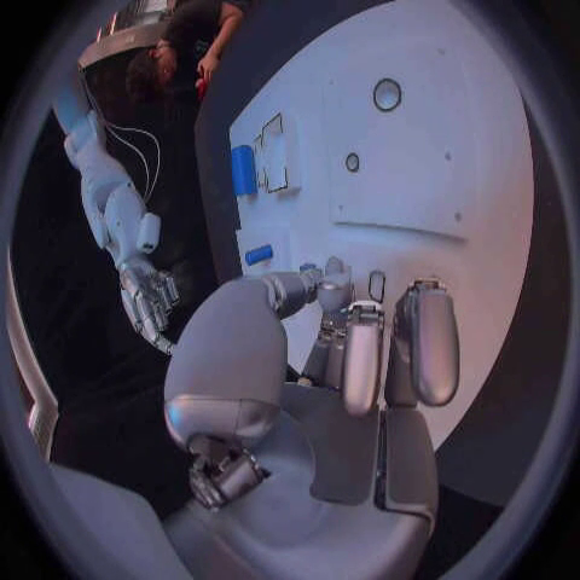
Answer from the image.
I need to know if the spot at pixel [226, 162] is closer than 70 centimetres to the camera.
A: No
B: Yes
B
I need to know if the spot at pixel [239, 133] is closer than 10 centimetres to the camera.
A: No
B: Yes
A
I need to know if the spot at pixel [431, 213] is closer than 6 centimetres to the camera.
A: Yes
B: No
B
I need to know if the spot at pixel [395, 227] is closer than 6 centimetres to the camera.
A: Yes
B: No
B
I need to know if the spot at pixel [396, 160] is closer than 20 centimetres to the camera.
A: Yes
B: No
A
I need to know if the spot at pixel [295, 357] is closer than 20 centimetres to the camera.
A: Yes
B: No
B
How far into the scene is the spot at pixel [416, 219], counting from the camera?
A: 82 centimetres
B: 9 centimetres
C: 19 centimetres
D: 40 centimetres
B
What's the spatial distance between the spot at pixel [431, 213] and the spot at pixel [226, 162]?
A: 37 centimetres
B: 8 centimetres
C: 17 centimetres
D: 4 centimetres
A
